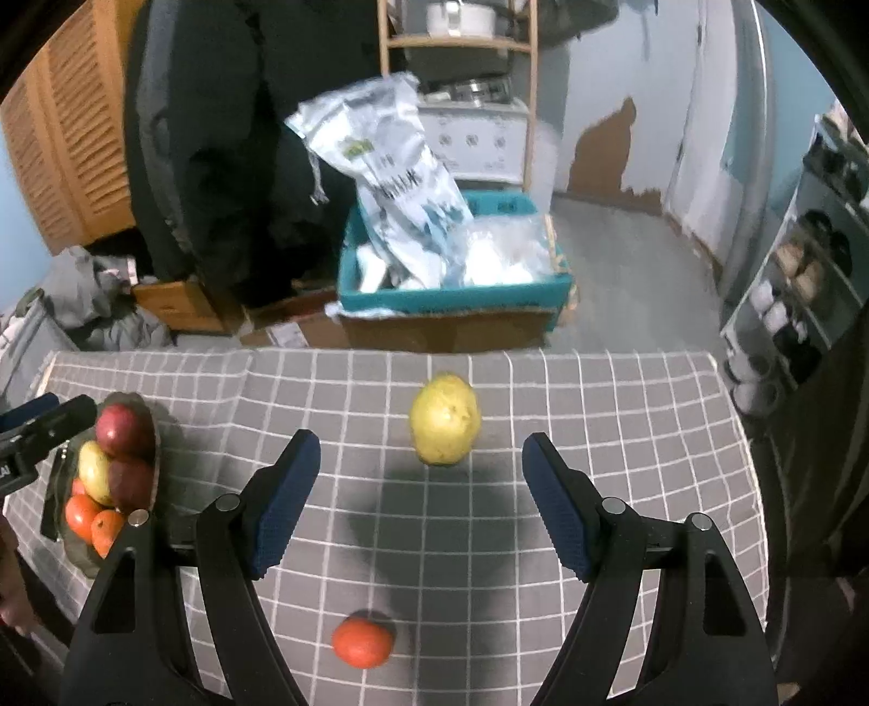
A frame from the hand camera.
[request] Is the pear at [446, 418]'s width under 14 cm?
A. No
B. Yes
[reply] B. Yes
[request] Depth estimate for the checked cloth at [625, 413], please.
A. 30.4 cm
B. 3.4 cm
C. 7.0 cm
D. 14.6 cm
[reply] A. 30.4 cm
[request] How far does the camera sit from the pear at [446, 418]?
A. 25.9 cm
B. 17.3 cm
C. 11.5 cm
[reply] A. 25.9 cm
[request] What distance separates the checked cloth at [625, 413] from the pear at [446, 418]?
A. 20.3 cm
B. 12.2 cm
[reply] A. 20.3 cm
